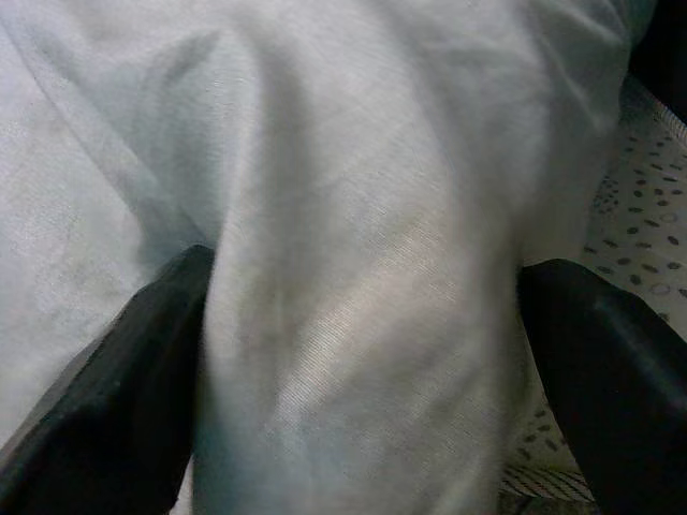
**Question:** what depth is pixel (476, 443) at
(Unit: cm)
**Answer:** roughly 7.0 centimeters

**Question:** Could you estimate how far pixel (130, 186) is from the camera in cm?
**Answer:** roughly 8.5 centimeters

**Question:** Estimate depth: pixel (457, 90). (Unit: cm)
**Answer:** roughly 8.9 centimeters

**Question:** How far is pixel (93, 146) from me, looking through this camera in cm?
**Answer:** roughly 8.5 centimeters

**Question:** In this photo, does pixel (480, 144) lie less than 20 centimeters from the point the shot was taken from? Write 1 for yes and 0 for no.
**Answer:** 1

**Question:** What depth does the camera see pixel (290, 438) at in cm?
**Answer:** roughly 6.7 centimeters

